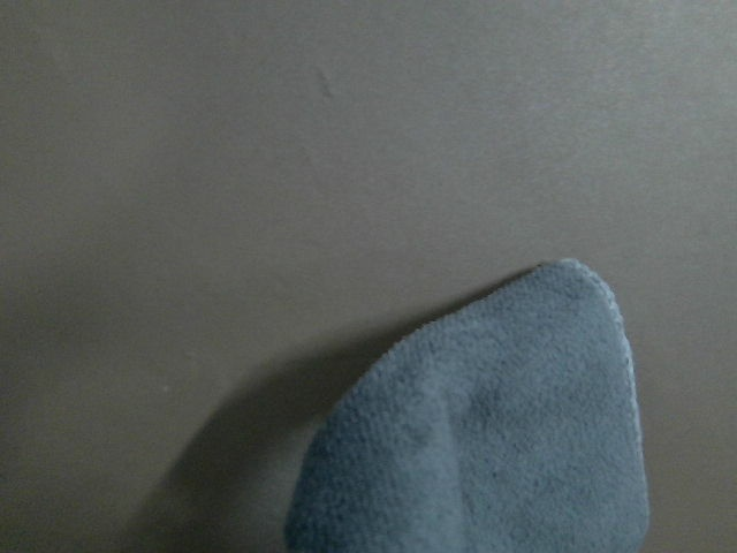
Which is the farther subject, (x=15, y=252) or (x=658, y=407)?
(x=658, y=407)

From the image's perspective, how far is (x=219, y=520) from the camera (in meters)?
0.175

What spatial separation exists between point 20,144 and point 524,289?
6.14 inches

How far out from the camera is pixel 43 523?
16.9cm

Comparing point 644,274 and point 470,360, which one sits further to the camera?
point 644,274

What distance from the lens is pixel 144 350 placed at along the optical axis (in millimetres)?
164

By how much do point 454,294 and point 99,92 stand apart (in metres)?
0.122

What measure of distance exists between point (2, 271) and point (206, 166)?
2.63 inches

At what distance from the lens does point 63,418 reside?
16.4cm

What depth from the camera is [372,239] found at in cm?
16.7

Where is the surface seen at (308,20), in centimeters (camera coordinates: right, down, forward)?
(-1.8, -7.4, 15.5)

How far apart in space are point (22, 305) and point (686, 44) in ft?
0.727

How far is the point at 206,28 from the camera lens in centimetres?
15.2

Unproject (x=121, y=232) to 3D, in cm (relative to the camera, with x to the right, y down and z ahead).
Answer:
(-7.4, -1.3, 15.8)

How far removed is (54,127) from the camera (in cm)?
15.1

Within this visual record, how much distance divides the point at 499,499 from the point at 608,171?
0.363ft

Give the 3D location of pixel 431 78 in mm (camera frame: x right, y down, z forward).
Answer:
(19, -60, 162)

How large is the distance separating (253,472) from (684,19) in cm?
20.2

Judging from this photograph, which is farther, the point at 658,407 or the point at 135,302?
the point at 658,407

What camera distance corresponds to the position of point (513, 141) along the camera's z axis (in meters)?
0.168

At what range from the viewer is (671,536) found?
0.198 m
